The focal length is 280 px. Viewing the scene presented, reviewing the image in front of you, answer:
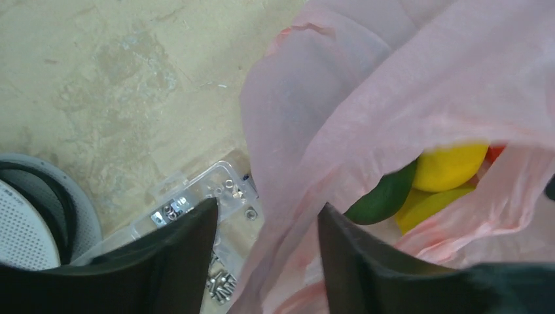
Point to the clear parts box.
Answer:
(196,199)

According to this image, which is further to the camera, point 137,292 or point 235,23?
point 235,23

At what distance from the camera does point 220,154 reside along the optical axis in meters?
0.315

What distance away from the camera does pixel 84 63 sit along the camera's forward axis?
30.5 cm

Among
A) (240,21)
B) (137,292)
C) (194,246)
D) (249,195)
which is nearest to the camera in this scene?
(137,292)

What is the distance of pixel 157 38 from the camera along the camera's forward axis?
0.296 meters

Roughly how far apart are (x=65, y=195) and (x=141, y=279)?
13.55 inches

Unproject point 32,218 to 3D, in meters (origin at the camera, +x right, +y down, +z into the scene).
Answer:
(-0.243, 0.057, 0.271)

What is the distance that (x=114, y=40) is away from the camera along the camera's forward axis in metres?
0.299

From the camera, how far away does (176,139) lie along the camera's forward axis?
1.034 feet

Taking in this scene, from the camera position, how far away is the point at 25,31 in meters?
0.302

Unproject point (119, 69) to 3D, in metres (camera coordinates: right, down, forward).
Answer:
(-0.177, -0.099, 0.304)

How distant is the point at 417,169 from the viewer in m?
0.275

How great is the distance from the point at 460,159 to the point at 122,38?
362 mm

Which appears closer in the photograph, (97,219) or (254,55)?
(254,55)

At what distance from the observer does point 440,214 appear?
10.20 inches

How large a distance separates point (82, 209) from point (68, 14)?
218mm

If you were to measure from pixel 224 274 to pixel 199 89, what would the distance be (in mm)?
220
